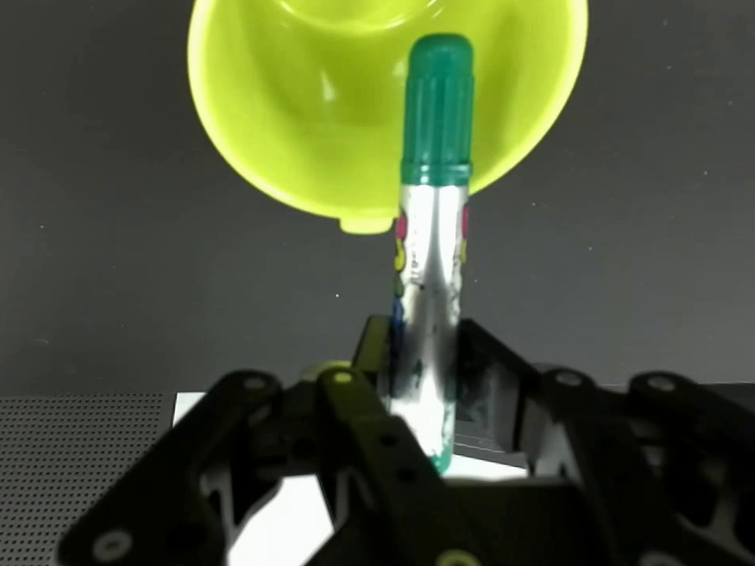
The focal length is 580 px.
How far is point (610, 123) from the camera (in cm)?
25.6
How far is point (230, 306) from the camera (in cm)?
36.2
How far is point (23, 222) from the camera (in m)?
0.298
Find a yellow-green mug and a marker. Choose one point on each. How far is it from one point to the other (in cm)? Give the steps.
Yellow-green mug: pixel (297, 61), depth ≈ 19.2 cm
Marker: pixel (413, 352), depth ≈ 14.9 cm
Difference across the image ≈ 9.7 cm
Depth difference = 19.2 - 14.9 = 4.3 cm
Straight-line distance = √(difference across the image² + depth difference²) = √(9.7² + 4.3²) = 10.6 cm
